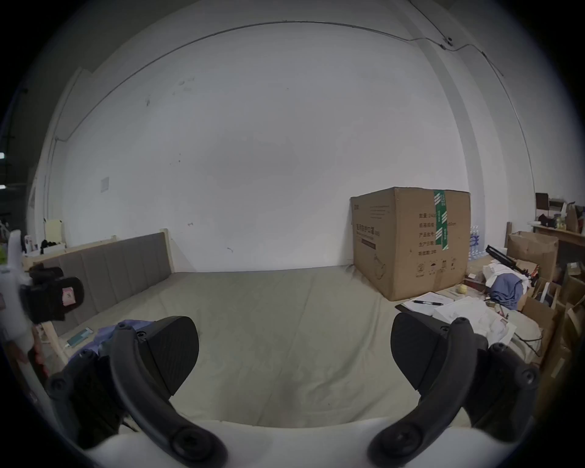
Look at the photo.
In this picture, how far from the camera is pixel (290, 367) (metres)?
about 0.379 metres
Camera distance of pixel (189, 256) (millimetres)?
about 1277 millimetres
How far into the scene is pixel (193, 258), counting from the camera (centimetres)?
about 127.8 centimetres
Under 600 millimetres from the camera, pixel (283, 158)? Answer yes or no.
no
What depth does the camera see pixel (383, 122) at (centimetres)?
about 109.6 centimetres
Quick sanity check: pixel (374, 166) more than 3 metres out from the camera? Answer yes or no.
no
